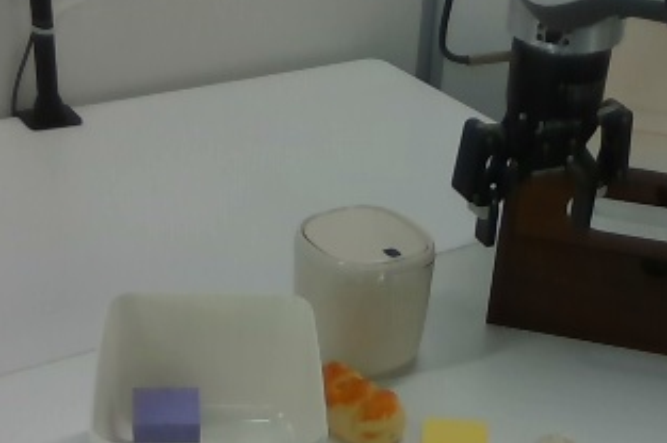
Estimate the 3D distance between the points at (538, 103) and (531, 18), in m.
0.065
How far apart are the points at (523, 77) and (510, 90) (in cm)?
2.2
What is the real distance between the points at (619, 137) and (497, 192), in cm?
11.2
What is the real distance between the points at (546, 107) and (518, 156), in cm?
5.2
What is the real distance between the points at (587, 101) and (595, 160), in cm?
7.4
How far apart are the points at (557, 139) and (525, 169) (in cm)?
3.5
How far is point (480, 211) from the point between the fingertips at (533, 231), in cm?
6.0
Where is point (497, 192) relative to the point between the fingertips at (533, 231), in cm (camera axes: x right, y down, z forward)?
-3.4, -2.3, -5.7
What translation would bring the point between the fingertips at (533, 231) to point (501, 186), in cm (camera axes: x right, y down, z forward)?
-3.0, -2.8, -5.8
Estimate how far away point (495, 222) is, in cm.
102.0
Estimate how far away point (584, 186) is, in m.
1.057
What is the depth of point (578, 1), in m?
0.776
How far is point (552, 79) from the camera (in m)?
0.945
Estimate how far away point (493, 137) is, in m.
0.970
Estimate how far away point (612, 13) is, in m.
0.772
